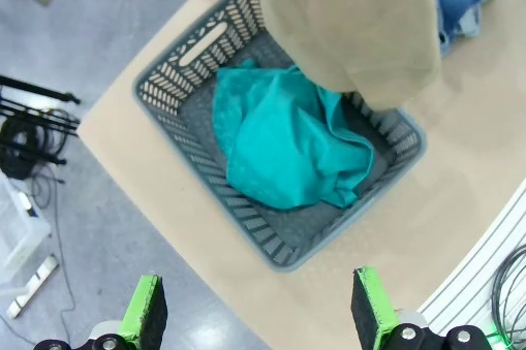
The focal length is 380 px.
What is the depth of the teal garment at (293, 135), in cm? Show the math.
Physical size ≈ 17.5 cm
Edges: (293, 67), (293, 207)
Apparent size = 207 - 67 = 140 px
Depth = focal length × physical size / apparent size = 380 × 17.5 / 140 = 47.5 cm
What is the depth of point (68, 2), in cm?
177.9
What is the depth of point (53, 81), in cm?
173.8
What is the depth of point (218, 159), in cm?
54.8
